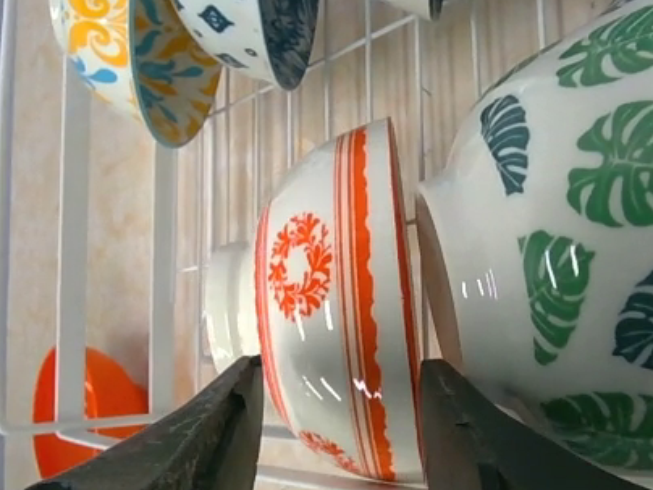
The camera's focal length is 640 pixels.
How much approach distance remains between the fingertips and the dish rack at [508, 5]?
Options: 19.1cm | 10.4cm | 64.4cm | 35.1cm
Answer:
19.1cm
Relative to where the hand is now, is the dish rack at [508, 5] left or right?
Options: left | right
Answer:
right
